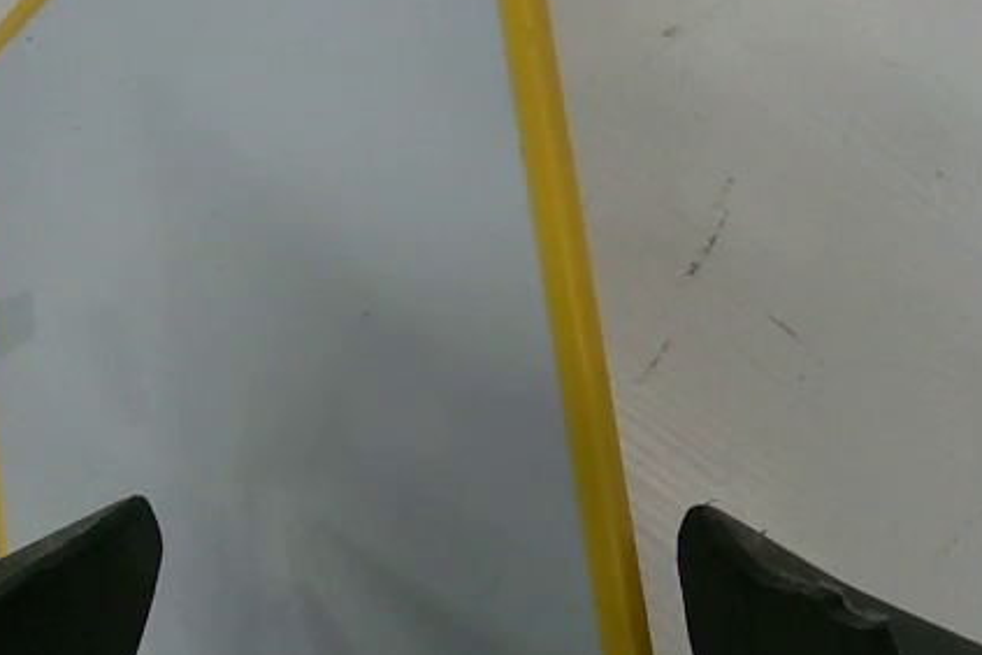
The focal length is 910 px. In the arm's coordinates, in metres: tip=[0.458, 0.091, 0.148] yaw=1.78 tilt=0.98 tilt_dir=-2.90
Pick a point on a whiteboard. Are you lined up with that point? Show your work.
Whiteboard: pixel (268, 317)
Where the gripper would land, going straight down: (415, 523)
Offset right in the image ≈ -0.030 m
Offset up in the image ≈ 0.038 m
Image right, in the arm's axes = (cos(yaw), sin(yaw)) = (cos(1.78), sin(1.78)) = (-0.208, 0.978)
Image up, in the arm's axes = (-sin(yaw), cos(yaw)) = (-0.978, -0.208)
Move = offset right × image right + offset up × image up = -0.030 × (-0.208, 0.978) + 0.038 × (-0.978, -0.208) = (-0.031, -0.037) m
Goal = tip + move = (0.458, 0.091) + (-0.031, -0.037) = (0.427, 0.054) m
Distance to move = √((-0.031)² + (-0.037)²) = 0.048 m
Lined up (within 0.02 m)? 0.048 ≥ 0.02, so no
